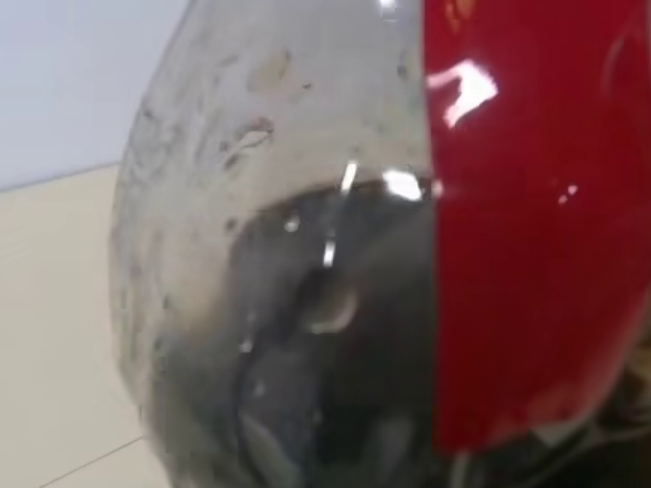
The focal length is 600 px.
> Who is nearer to the camera, the point at column 71, row 89 or the point at column 332, row 184?
a) the point at column 71, row 89 b) the point at column 332, row 184
b
> Give me the range from the camera to the point at column 107, row 464.
a) 10.5 centimeters b) 47.4 centimeters c) 22.3 centimeters
c
> What's the camera depth reading for the point at column 85, row 369?
a) 14.6 centimeters b) 28.1 centimeters
b
> Distance from camera to the point at column 56, row 413 minus distance to the point at column 330, row 314: what is it?
a) 12.5 centimeters b) 7.7 centimeters c) 4.7 centimeters
a
> is the point at column 385, row 261 further away than 6.1 centimeters from cam
a) No b) Yes
b
> What's the 3D distance the point at column 71, row 89 to the point at column 56, row 413?
a) 76.9 centimeters b) 152.7 centimeters c) 38.7 centimeters d) 303.3 centimeters
c
